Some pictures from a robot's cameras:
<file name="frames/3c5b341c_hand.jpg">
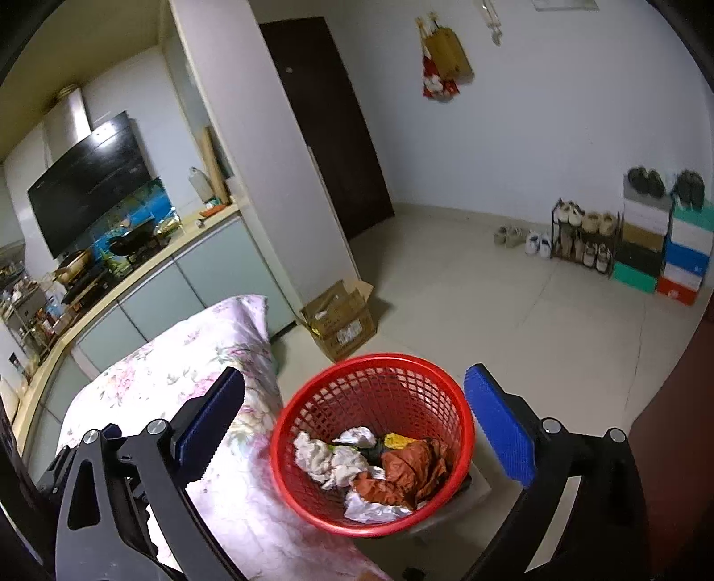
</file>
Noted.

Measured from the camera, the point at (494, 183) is 156.4 centimetres away.
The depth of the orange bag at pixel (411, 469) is 21.0 centimetres.
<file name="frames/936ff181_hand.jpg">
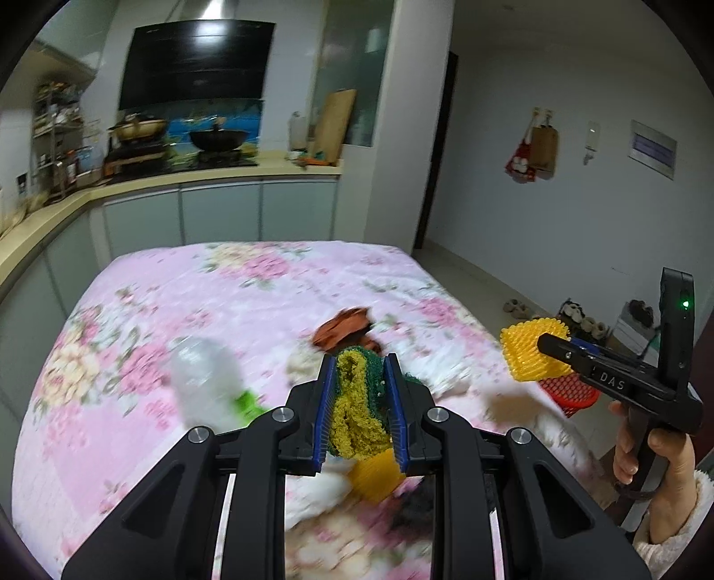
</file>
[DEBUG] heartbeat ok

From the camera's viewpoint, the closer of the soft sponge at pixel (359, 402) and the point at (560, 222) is the soft sponge at pixel (359, 402).
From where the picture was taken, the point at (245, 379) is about 26.2 centimetres away.
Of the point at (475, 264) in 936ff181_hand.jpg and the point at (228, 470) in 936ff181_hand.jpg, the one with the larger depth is the point at (475, 264) in 936ff181_hand.jpg.
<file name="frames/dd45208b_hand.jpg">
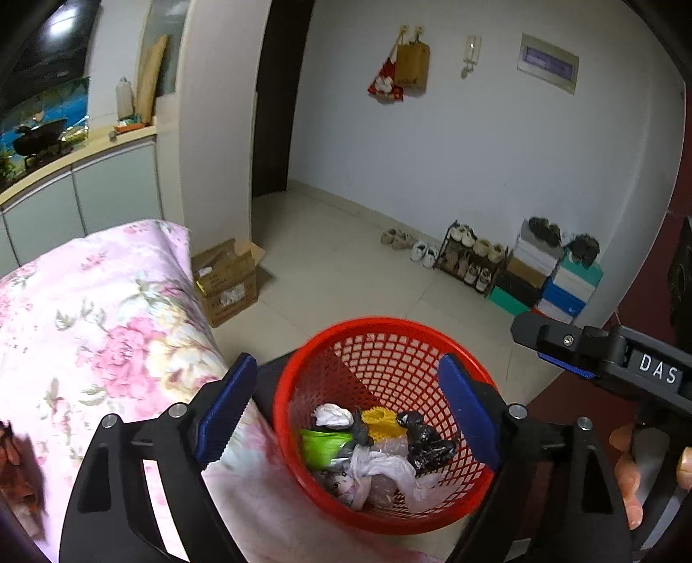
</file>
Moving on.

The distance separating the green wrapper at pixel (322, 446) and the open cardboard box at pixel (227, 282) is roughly 88.3 centimetres.
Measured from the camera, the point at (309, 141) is 201.6 centimetres away.
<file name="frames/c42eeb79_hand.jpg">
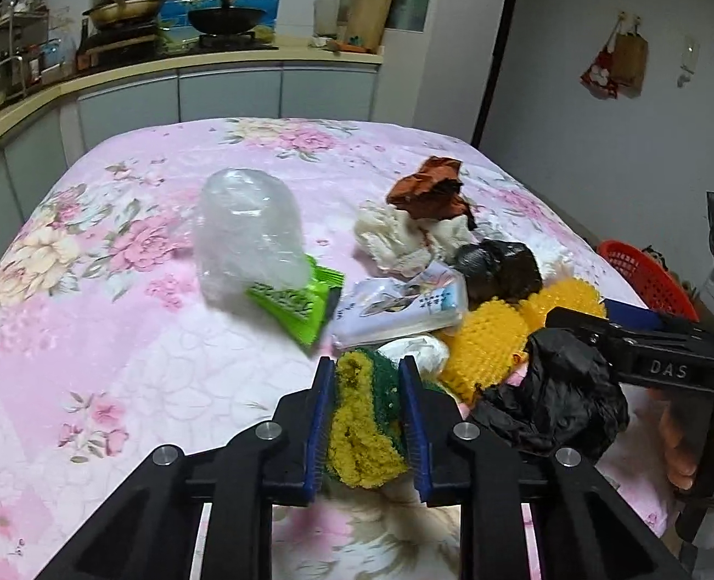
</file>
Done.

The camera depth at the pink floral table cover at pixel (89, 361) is 15.3 centimetres.
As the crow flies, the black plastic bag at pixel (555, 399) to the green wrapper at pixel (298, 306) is 14.1 centimetres.
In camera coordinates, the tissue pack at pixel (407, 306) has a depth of 16.6 centimetres.
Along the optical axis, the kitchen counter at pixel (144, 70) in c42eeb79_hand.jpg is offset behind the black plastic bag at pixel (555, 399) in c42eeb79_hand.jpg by 62.3 centimetres.
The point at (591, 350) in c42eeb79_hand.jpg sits 13.9 centimetres from the camera.
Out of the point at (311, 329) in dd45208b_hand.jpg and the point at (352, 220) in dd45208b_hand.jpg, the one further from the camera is the point at (352, 220) in dd45208b_hand.jpg.
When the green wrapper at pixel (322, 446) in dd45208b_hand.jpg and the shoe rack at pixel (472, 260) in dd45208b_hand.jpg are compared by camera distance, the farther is the shoe rack.
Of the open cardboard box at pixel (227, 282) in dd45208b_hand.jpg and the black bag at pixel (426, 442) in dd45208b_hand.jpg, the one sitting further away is the open cardboard box.
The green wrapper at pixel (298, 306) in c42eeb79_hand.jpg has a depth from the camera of 18.7 centimetres.
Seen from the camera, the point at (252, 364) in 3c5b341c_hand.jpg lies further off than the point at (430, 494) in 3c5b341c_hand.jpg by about 17.9 centimetres.
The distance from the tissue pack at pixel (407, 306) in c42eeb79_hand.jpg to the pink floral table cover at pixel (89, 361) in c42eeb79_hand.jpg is 19.0 centimetres.
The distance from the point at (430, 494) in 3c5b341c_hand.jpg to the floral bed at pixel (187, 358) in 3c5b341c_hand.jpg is 43.0 centimetres.
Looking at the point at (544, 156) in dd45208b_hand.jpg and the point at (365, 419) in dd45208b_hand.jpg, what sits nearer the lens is the point at (365, 419) in dd45208b_hand.jpg.
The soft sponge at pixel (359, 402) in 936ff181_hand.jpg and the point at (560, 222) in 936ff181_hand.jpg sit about 212.9 centimetres from each other.
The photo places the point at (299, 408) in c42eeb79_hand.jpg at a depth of 8.5 centimetres.
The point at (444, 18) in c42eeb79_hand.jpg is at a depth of 80.9 centimetres.
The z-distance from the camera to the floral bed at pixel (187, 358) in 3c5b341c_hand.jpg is 41.3 centimetres.
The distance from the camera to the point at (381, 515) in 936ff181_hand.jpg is 16.1 centimetres.
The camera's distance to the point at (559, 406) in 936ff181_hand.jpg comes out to 29.0 centimetres.
